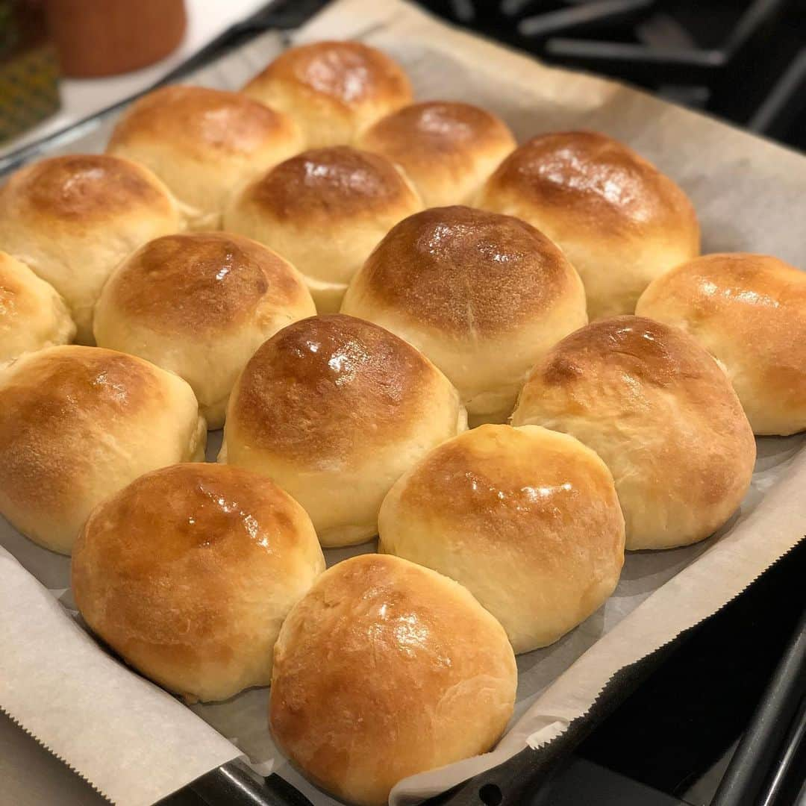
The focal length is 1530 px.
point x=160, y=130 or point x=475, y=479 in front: point x=475, y=479
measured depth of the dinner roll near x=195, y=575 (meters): 0.443
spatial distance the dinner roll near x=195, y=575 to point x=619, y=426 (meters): 0.141
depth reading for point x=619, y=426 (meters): 0.483
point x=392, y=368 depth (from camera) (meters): 0.491
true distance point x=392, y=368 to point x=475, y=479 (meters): 0.052
